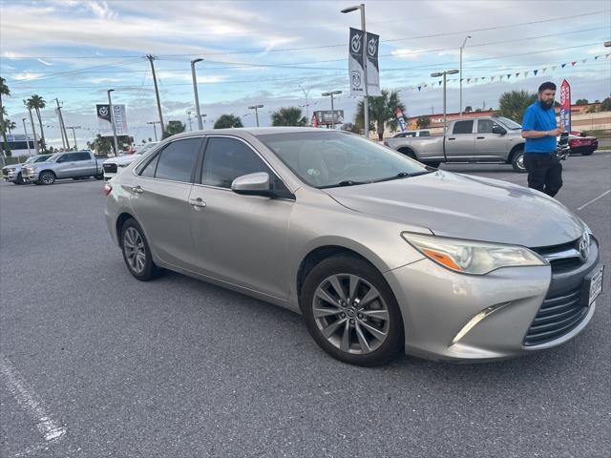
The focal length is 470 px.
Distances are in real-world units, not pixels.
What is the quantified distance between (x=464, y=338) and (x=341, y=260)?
84 cm

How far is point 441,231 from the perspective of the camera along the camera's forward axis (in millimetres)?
2627

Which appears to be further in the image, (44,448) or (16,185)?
(16,185)

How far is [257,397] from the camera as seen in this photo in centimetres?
279

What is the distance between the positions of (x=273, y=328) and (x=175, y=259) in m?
1.27

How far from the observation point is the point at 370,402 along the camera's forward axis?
8.80ft

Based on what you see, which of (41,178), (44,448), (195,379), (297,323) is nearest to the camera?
(44,448)

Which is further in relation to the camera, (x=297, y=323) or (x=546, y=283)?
(x=297, y=323)

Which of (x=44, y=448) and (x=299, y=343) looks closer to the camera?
(x=44, y=448)

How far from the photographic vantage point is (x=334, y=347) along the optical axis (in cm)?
311

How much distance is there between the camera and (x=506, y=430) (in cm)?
237

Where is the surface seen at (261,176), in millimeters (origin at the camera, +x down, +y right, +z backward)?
(-359, -306, -3264)

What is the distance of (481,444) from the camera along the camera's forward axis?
228 centimetres

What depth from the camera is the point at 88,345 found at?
360 centimetres

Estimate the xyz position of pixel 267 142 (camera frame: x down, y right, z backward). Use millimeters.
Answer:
(-682, -298, -3736)

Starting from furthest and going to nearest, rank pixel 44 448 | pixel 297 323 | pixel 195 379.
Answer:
pixel 297 323 → pixel 195 379 → pixel 44 448

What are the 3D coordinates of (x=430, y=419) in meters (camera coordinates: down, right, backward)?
(1.01, 0.66, -2.50)

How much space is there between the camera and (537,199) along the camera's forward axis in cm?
330

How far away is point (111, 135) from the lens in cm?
4959

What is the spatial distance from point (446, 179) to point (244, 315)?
201 cm

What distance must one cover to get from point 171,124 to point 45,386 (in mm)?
61424

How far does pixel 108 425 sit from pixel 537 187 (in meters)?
5.71

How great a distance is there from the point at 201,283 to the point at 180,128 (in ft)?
193
